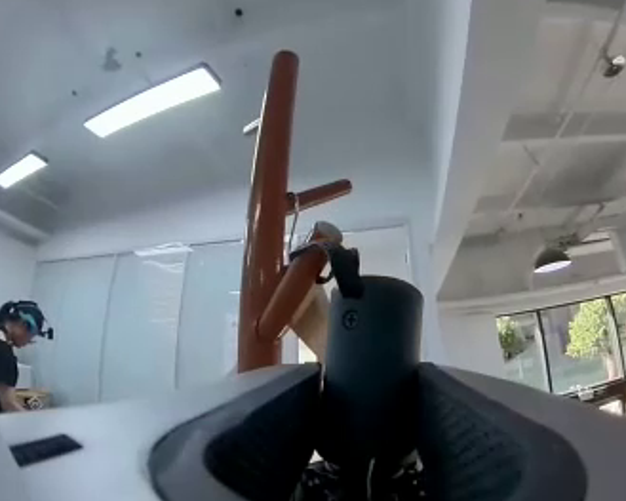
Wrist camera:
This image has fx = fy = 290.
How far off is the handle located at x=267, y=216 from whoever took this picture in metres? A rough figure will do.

0.23

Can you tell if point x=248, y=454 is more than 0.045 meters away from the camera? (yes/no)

Yes

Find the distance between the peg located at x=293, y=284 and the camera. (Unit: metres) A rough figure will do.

0.17

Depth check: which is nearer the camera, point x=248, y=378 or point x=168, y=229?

point x=248, y=378

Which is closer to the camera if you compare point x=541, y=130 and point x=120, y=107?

point x=120, y=107

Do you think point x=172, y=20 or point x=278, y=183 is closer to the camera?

point x=278, y=183

